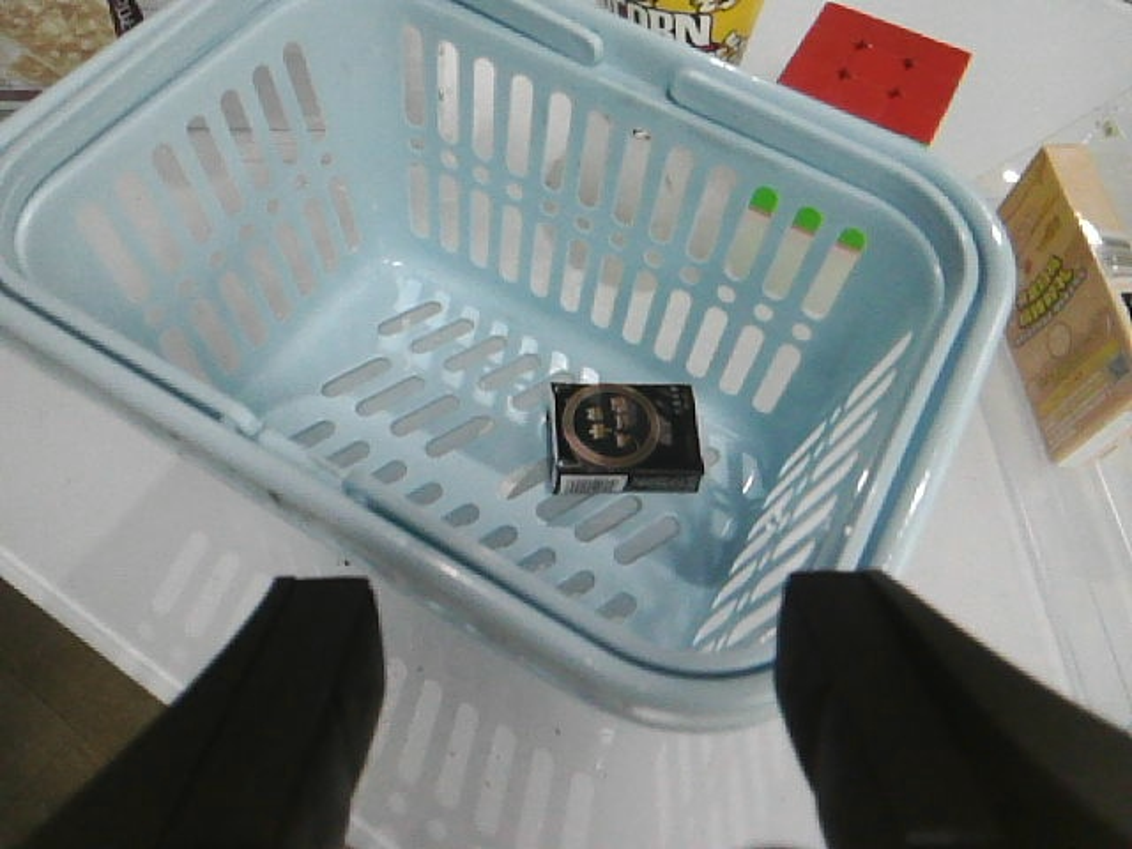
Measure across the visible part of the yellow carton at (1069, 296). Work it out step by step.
True span ≈ 16.3 cm
Opposite edges: (1059, 145), (1080, 452)
Apparent span = √((1080 − 1059)² + (452 − 145)²) = 308 px
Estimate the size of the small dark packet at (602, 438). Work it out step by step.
True span ≈ 7.4 cm
Opposite edges: (547, 438), (699, 438)
Apparent span = 699 − 547 = 152 px
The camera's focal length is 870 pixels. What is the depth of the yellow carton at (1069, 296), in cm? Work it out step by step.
Depth = focal length × true span / apparent span = 870 × 16.3 / 308 = 46.0 cm
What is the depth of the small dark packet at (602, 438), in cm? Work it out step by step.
Depth = focal length × true span / apparent span = 870 × 7.4 / 152 = 42.4 cm
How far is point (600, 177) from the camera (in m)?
0.39
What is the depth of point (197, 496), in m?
0.43
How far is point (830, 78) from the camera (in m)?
0.47
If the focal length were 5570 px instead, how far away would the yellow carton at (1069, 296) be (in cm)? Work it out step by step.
Depth = focal length × true span / apparent span = 5570 × 16.3 / 308 = 294.8 cm
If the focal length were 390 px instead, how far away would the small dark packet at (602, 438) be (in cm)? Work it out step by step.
Depth = focal length × true span / apparent span = 390 × 7.4 / 152 = 19.0 cm
